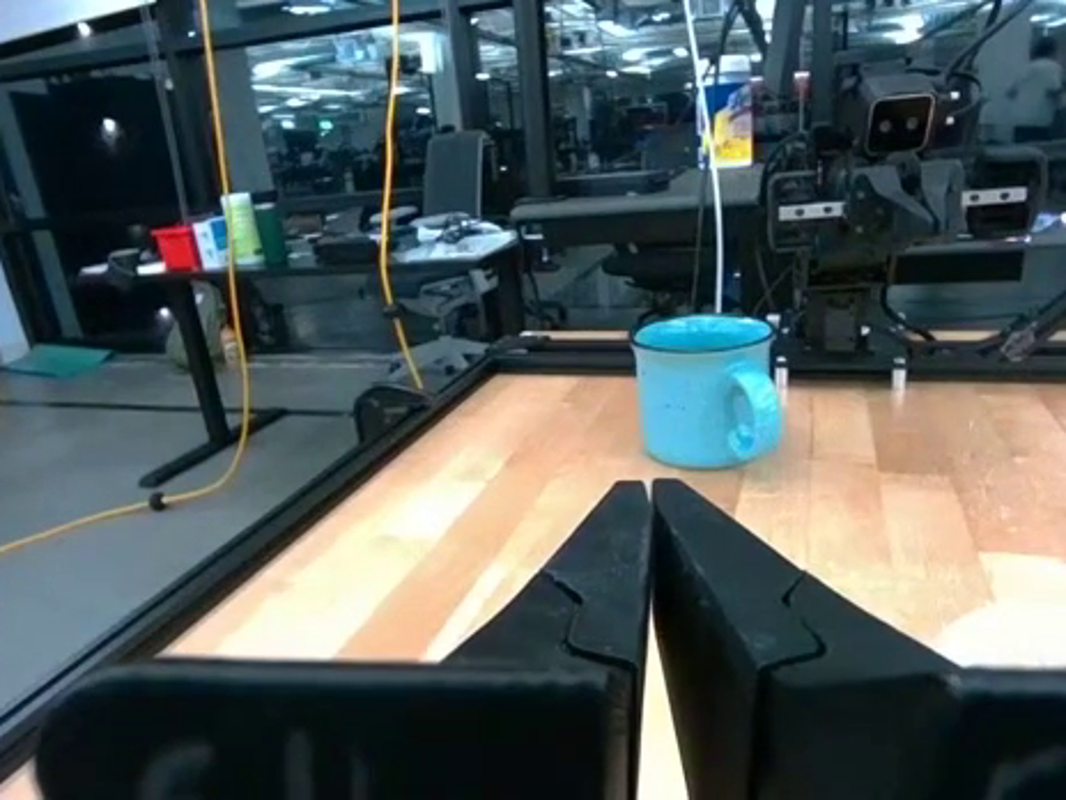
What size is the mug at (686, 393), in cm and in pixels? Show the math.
True size ≈ 9.7 cm
Opposite edges: (640, 398), (773, 384)
Size in pixels = √((773 - 640)² + (398 - 384)²) = 134 px
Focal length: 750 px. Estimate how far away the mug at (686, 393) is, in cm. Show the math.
Depth = focal length × true size / size in pixels = 750 × 9.7 / 134 = 54.3 cm
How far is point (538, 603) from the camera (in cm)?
7.0
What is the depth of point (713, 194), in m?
1.03
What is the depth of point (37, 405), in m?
3.59
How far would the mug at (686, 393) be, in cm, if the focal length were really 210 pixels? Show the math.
Depth = focal length × true size / size in pixels = 210 × 9.7 / 134 = 15.2 cm
